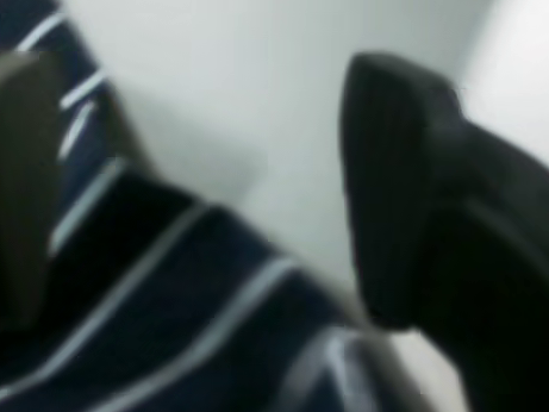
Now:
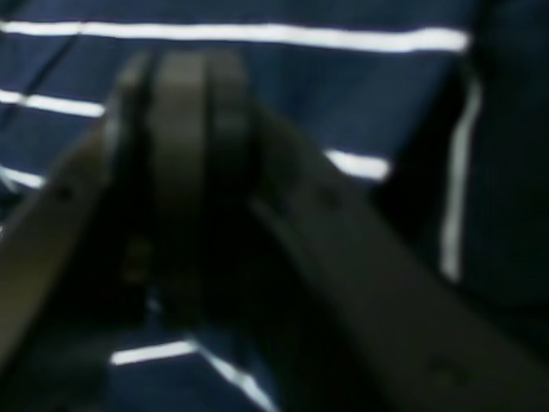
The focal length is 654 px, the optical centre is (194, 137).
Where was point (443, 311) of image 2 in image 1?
on the gripper
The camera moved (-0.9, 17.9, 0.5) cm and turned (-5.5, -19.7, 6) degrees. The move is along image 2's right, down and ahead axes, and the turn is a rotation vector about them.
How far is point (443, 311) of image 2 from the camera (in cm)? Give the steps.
In image 1: it moves with the camera, so can't triangulate
Depth by eye: about 6.4 cm
